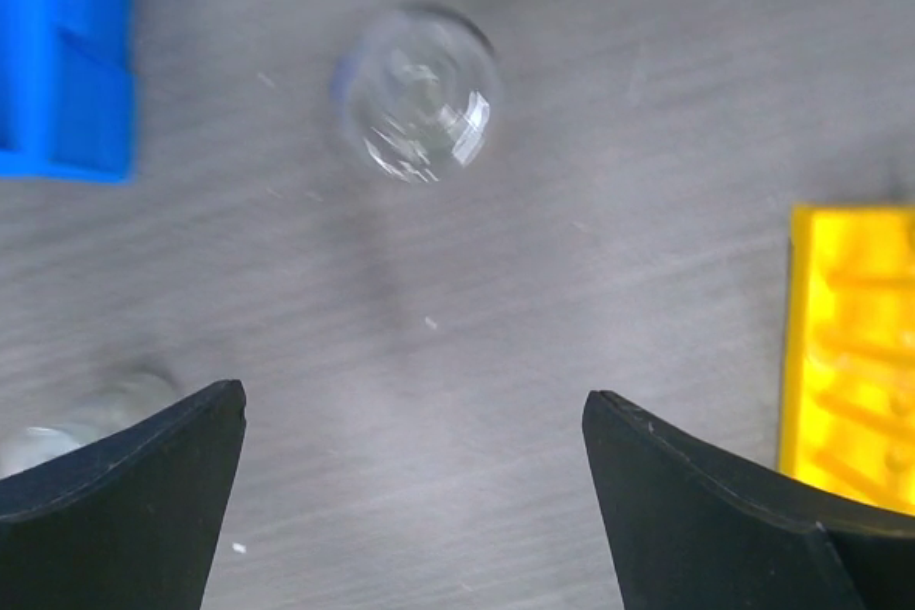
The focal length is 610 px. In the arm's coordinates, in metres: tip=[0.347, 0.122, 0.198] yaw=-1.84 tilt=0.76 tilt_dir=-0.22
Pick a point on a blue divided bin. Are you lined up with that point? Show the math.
Blue divided bin: at (28, 82)
Spot straight below the gripper: (434, 326)
Gap right in the image ≈ -0.155 m
Gap up in the image ≈ 0.103 m
Image right, in the arm's axes = (cos(yaw), sin(yaw)) = (cos(-1.84), sin(-1.84)) = (-0.266, -0.964)
Image up, in the arm's axes = (-sin(yaw), cos(yaw)) = (0.964, -0.266)
Move = gap right × image right + gap up × image up = -0.155 × (-0.266, -0.964) + 0.103 × (0.964, -0.266) = (0.141, 0.122) m
New position = tip + move = (0.347, 0.122) + (0.141, 0.122) = (0.488, 0.244) m
Length of the move = √(0.141² + 0.122²) = 0.186 m
Lined up (within 0.02 m)? 0.186 ≥ 0.02, so no
